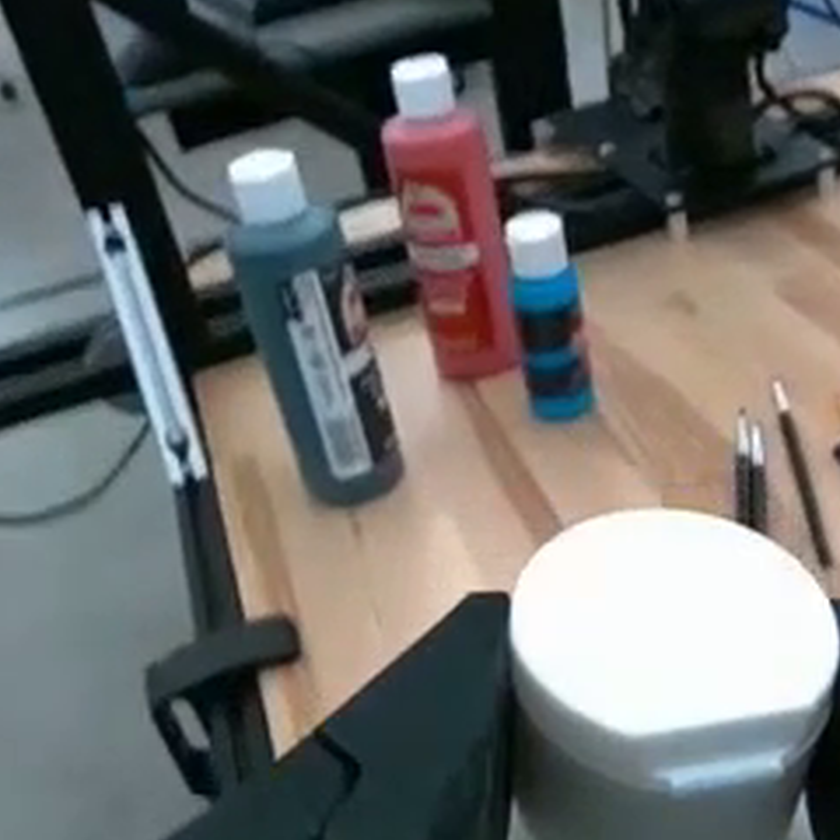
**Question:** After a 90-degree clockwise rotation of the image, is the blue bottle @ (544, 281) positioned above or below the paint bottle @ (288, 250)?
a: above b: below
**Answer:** b

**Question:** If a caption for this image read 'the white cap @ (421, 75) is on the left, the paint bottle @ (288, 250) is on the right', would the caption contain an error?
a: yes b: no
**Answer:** a

